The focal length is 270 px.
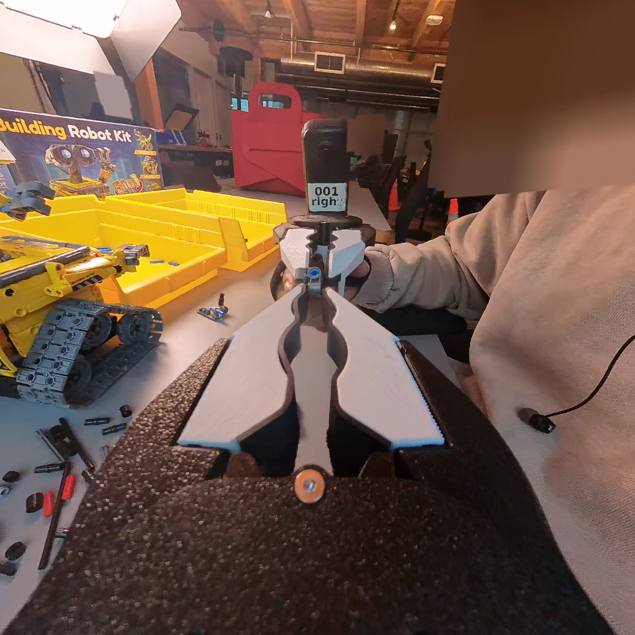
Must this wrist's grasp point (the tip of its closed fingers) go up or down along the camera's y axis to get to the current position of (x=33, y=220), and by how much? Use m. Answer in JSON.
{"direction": "up", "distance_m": 0.144}

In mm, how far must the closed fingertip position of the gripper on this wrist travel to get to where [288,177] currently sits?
978

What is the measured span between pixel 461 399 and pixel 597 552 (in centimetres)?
17.4

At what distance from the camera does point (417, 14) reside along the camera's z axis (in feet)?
14.19

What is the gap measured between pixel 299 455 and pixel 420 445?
17.8 centimetres

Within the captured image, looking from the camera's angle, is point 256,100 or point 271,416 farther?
point 256,100

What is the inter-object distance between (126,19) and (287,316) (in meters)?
0.73

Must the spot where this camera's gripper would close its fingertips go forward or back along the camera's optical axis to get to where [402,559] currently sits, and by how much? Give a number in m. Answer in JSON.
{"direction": "back", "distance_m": 0.110}

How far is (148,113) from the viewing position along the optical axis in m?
3.34

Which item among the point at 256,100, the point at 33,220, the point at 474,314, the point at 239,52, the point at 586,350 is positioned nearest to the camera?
the point at 586,350

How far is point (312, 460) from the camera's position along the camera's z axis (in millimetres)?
214

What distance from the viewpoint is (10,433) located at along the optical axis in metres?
0.21

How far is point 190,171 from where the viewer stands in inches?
39.05

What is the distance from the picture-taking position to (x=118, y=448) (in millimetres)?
64

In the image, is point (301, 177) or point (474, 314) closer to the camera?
point (474, 314)

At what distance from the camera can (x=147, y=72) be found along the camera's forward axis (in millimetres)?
3111

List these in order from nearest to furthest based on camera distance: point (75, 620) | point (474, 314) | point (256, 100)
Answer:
point (75, 620) < point (474, 314) < point (256, 100)

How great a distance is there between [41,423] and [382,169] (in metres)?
3.83

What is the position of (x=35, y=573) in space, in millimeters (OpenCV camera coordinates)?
(-154, 140, 145)

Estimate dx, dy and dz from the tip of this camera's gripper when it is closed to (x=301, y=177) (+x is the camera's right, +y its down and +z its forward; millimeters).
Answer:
(-58, -500, 828)

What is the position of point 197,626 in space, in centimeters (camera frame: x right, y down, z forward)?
(-1.7, 4.3, 3.7)

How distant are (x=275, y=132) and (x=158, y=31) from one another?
1.650 feet

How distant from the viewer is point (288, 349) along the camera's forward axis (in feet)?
0.33

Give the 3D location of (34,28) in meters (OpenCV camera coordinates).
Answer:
(-0.487, -0.497, 0.458)

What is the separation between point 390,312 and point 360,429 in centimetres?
35.0

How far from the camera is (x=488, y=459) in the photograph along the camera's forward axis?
0.200 feet

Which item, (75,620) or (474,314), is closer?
(75,620)
